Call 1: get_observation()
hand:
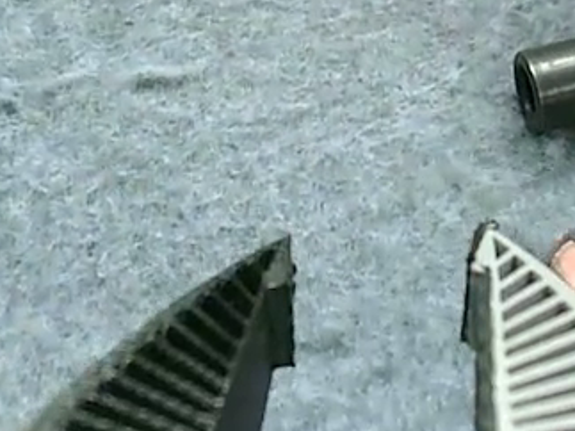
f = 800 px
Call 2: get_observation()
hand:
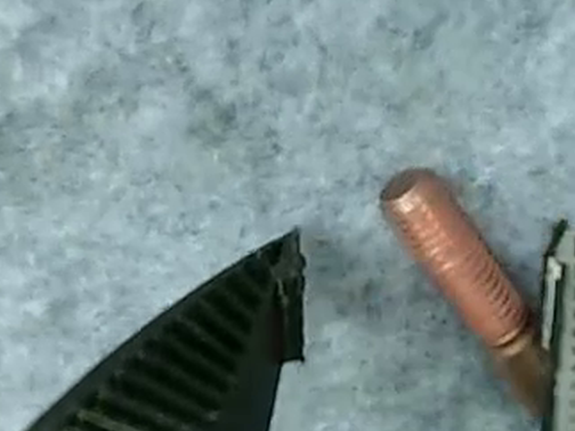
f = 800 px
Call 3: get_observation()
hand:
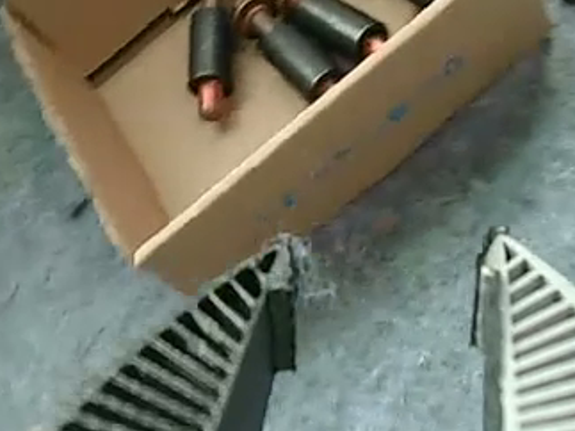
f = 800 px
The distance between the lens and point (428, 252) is 261 mm.
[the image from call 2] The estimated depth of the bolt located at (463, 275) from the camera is 116 mm.
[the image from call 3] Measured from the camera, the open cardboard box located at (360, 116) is 248 mm away.
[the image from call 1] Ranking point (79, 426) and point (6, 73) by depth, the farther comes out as point (6, 73).
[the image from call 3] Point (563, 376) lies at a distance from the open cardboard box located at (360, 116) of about 162 mm.
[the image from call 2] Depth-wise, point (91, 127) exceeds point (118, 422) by 23 mm.
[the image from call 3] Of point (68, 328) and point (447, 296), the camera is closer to point (447, 296).
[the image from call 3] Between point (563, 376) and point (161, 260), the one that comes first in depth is point (563, 376).
